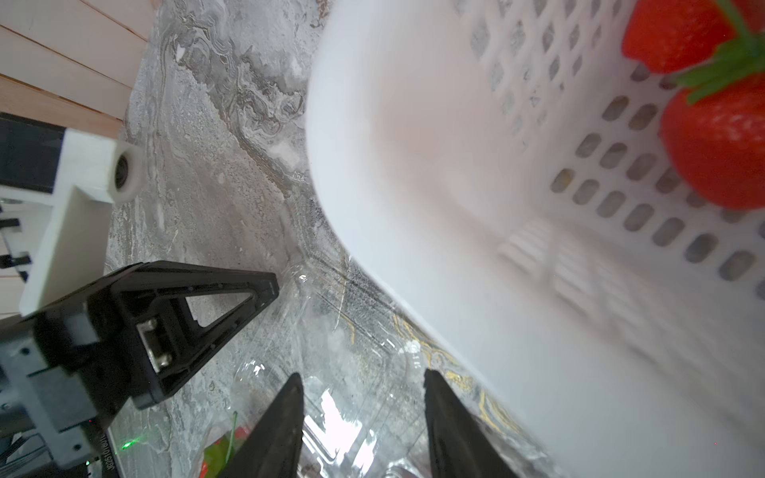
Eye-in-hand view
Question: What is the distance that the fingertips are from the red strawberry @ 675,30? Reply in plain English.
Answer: The straight-line distance between the gripper tips and the red strawberry @ 675,30 is 15.7 centimeters.

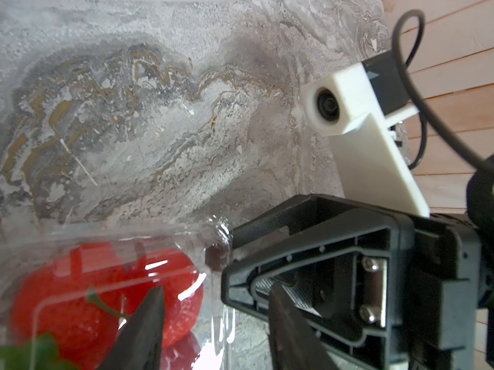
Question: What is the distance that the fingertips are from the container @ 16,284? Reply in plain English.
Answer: The straight-line distance between the gripper tips and the container @ 16,284 is 8.2 centimeters.

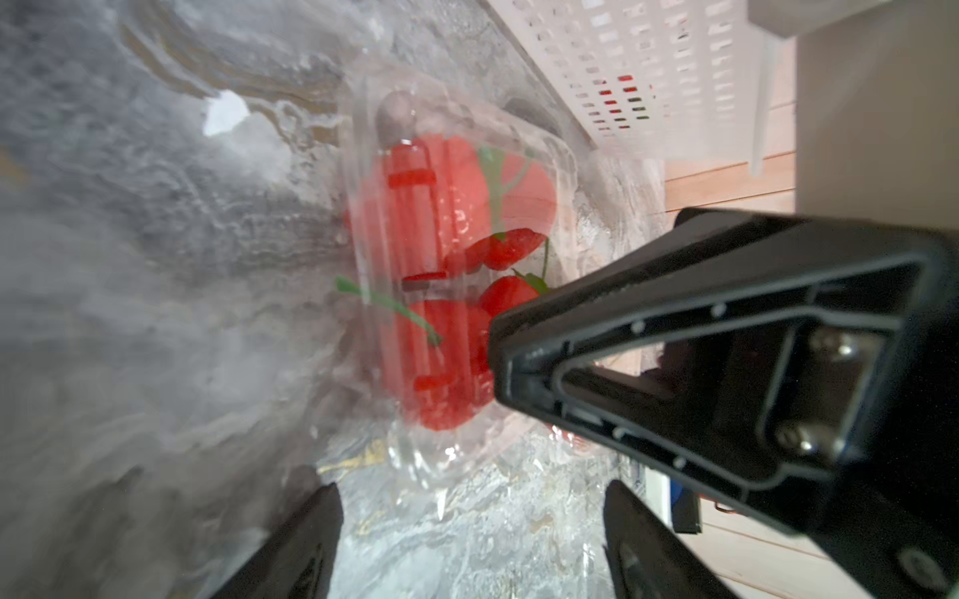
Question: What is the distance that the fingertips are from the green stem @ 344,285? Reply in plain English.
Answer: The straight-line distance between the gripper tips and the green stem @ 344,285 is 6.8 centimeters.

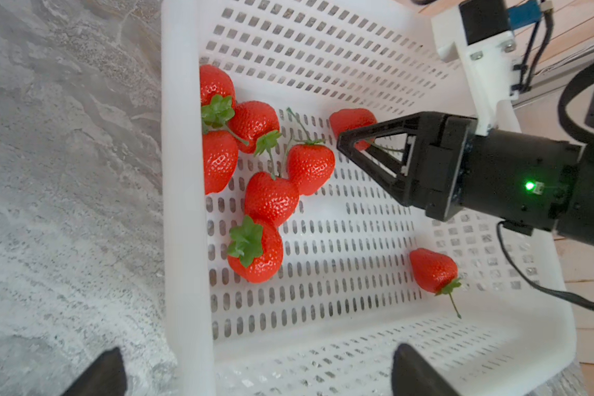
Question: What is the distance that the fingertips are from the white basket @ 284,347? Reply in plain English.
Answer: The straight-line distance between the gripper tips and the white basket is 18.0 centimeters.

